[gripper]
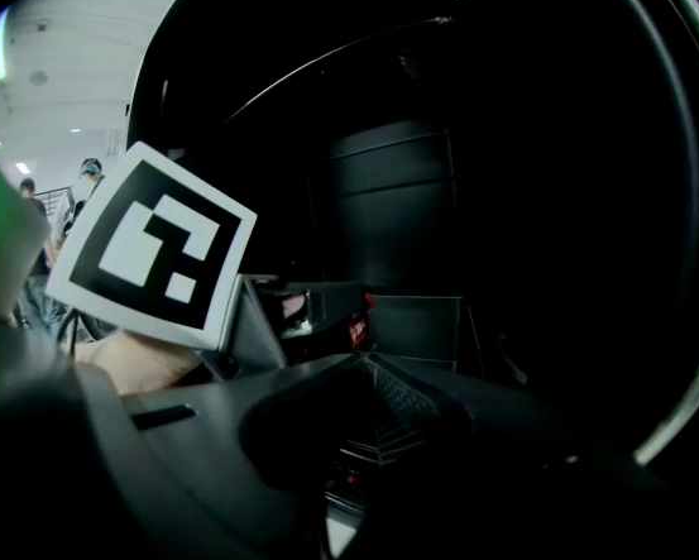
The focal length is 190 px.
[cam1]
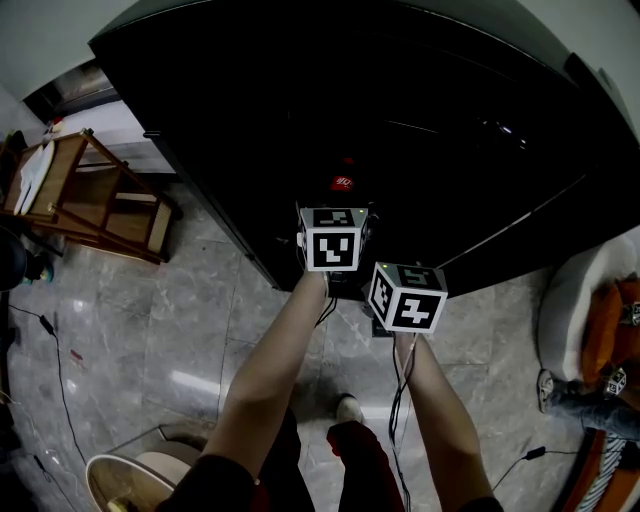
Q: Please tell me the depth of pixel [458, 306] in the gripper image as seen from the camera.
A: 11.9 inches
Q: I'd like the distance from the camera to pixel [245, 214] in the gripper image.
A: 3.2 inches
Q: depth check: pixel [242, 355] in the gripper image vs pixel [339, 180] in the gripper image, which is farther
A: Pixel [339, 180] in the gripper image
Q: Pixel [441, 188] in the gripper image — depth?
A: 10.2 inches
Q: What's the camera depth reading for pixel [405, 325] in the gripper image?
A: 14.3 inches
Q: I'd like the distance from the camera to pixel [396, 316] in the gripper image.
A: 14.5 inches
